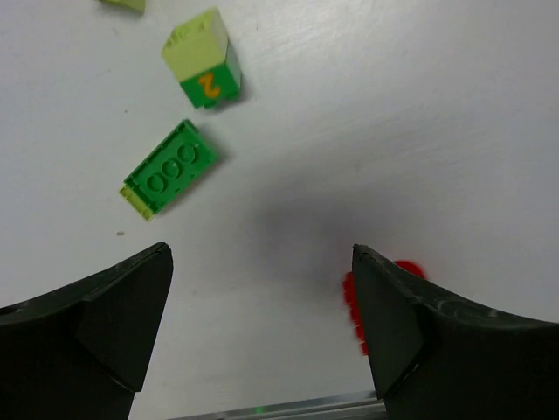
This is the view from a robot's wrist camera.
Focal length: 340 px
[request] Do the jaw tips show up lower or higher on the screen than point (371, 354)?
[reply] Higher.
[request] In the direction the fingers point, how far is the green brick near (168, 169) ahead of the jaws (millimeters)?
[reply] 91 mm.
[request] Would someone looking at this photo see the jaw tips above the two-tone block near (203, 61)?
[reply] No.
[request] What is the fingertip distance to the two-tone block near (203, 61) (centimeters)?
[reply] 11.9 cm.
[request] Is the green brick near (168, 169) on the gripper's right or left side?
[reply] Left.
